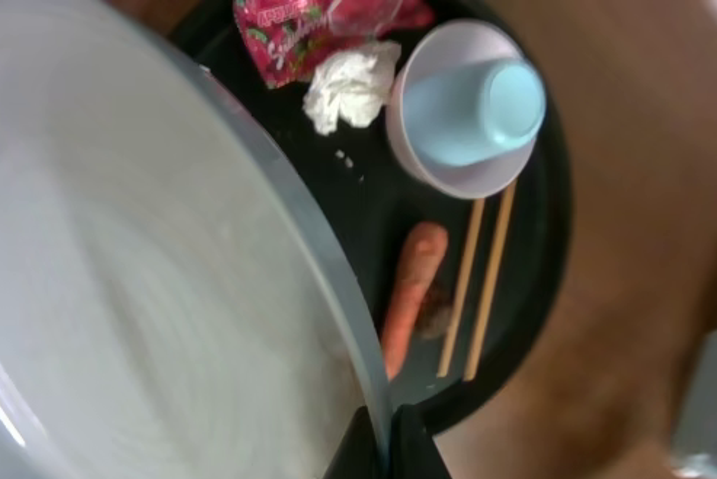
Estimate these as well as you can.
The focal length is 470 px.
### How wide must the gripper open to fit around the white tissue at (354, 77)?
6.2 cm

